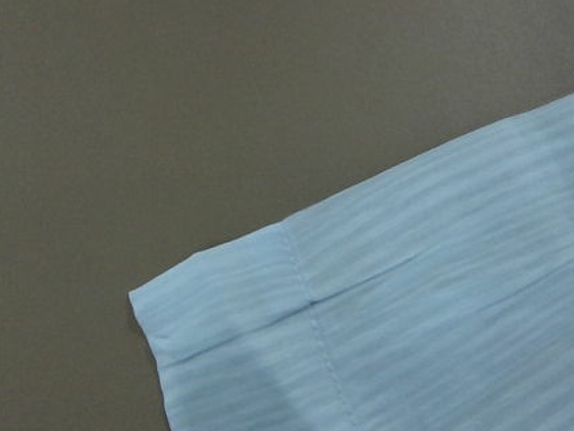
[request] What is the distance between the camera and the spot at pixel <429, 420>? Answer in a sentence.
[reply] Relative to the camera, the spot at pixel <429, 420> sits at a depth of 17.4 centimetres.
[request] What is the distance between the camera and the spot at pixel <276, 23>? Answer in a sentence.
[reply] Relative to the camera, the spot at pixel <276, 23> sits at a depth of 20.9 centimetres.
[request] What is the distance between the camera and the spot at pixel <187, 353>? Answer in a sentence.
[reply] Relative to the camera, the spot at pixel <187, 353> sits at a depth of 17.5 centimetres.
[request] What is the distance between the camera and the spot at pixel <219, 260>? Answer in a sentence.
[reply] Relative to the camera, the spot at pixel <219, 260> sits at a depth of 18.3 centimetres.
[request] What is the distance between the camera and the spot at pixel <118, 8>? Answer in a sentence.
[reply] Relative to the camera, the spot at pixel <118, 8> sits at a depth of 20.7 centimetres.
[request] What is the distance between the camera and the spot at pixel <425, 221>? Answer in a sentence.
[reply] Relative to the camera, the spot at pixel <425, 221> sits at a depth of 19.1 centimetres.
